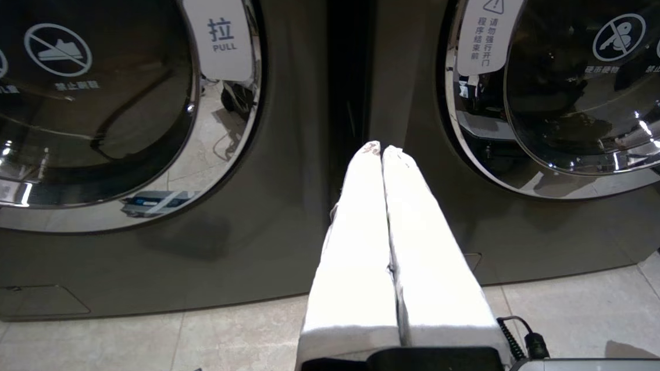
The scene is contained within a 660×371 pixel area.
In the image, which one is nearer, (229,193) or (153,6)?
(153,6)

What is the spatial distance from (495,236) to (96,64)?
0.61m

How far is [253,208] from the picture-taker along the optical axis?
565 millimetres

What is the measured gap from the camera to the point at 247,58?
0.39m

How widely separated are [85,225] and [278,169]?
0.28 m

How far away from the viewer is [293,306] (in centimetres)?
77.9

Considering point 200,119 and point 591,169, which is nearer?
point 200,119

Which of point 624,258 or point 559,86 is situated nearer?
point 559,86

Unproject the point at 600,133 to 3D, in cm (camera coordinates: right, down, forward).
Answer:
(36.6, -7.0, 50.1)

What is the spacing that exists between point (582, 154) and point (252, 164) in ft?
1.49

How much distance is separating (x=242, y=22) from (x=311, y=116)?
0.454ft

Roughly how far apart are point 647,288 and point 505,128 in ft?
2.09

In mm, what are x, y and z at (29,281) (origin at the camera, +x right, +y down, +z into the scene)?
(-495, 159, 652)

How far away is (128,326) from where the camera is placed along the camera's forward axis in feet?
2.50

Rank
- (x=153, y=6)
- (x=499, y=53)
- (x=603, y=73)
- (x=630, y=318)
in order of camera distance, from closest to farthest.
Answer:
(x=153, y=6) → (x=499, y=53) → (x=603, y=73) → (x=630, y=318)

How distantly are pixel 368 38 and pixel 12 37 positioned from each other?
33.7cm

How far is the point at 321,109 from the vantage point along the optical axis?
46.8cm

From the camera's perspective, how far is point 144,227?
56.3 cm

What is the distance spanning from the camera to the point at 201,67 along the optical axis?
1.266ft

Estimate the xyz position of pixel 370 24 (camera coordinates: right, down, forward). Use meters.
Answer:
(0.043, -0.170, 0.401)

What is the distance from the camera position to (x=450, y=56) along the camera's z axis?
15.45 inches

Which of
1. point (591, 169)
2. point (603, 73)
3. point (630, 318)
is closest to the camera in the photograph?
point (603, 73)

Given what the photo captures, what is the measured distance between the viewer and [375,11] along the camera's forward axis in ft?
1.26
